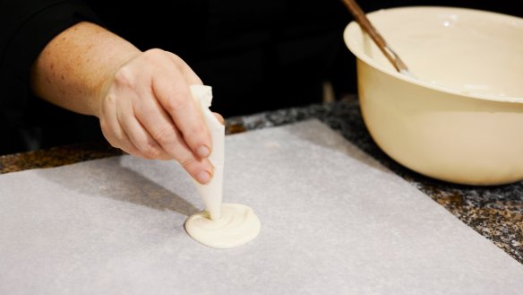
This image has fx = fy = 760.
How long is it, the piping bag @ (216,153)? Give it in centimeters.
11.8
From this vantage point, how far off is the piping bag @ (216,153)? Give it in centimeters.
67.3
